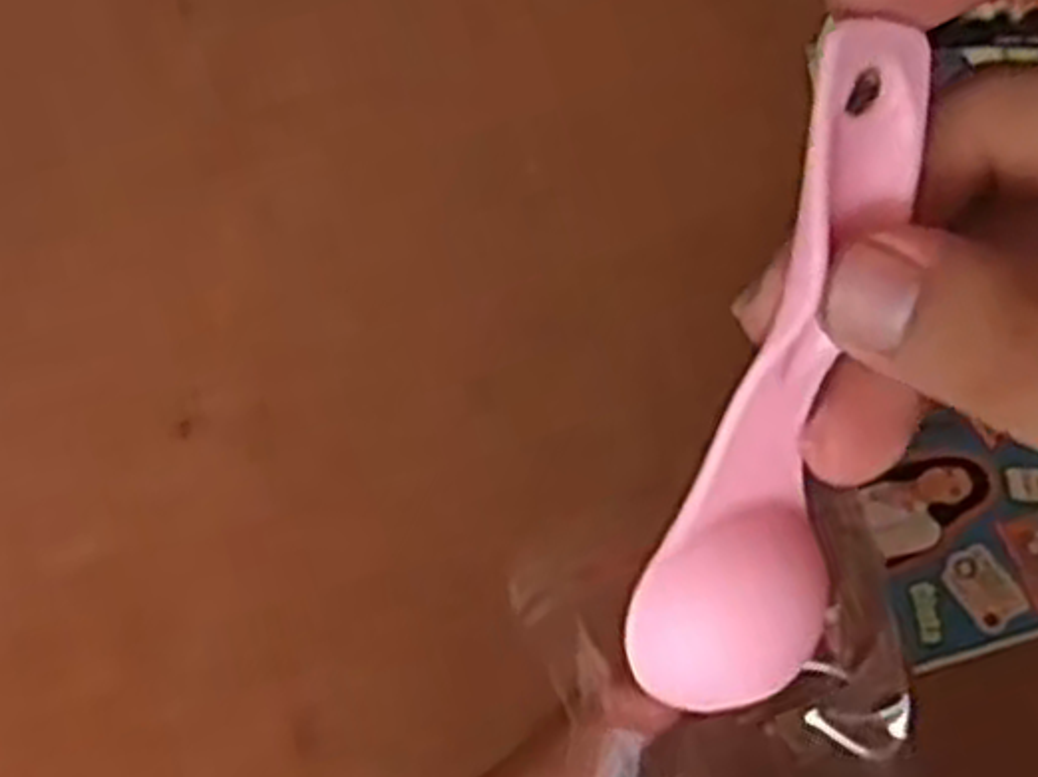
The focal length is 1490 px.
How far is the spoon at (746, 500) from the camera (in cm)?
22.4
